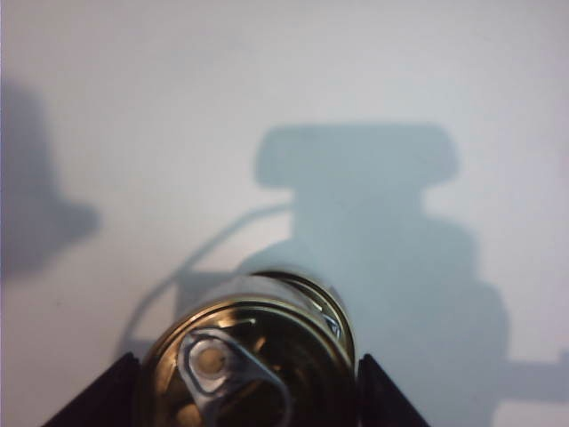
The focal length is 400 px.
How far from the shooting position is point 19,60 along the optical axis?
0.200 meters

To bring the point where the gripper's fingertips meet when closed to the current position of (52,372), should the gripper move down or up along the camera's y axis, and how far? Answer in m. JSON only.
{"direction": "down", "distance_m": 0.036}

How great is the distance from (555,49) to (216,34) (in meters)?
0.144

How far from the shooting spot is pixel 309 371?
0.314ft

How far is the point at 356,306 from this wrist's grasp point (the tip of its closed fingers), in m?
0.082

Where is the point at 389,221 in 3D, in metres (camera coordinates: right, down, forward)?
(0.042, 0.004, 0.170)

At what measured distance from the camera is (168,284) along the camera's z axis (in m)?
0.181

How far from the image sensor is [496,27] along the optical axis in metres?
0.169

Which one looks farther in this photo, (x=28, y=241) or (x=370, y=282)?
(x=28, y=241)

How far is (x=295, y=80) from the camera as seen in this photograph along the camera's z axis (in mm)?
180

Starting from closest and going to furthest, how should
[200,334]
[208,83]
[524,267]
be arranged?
[200,334]
[524,267]
[208,83]

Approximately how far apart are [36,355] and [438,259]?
18.5 centimetres

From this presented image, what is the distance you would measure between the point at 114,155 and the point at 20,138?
0.050m

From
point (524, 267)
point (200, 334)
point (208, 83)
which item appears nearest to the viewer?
point (200, 334)

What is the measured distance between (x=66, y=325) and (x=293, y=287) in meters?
0.108

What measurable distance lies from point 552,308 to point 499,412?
0.046m

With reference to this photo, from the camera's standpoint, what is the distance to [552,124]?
163 mm

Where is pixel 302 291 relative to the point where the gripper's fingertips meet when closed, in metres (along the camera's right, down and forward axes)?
(0.014, -0.005, 0.070)

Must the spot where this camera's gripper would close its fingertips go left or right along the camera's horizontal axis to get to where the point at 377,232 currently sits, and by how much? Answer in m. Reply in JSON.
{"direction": "right", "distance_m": 0.046}

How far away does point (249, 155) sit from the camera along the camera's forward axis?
0.180m

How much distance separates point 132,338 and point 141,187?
68 mm

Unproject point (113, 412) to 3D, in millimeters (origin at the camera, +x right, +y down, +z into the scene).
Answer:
(-34, 38, 77)

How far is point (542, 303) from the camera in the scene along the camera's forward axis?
159mm

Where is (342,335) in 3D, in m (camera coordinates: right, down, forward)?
(0.022, 0.050, 0.164)

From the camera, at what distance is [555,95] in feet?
0.538

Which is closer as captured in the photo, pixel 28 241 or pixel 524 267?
pixel 524 267
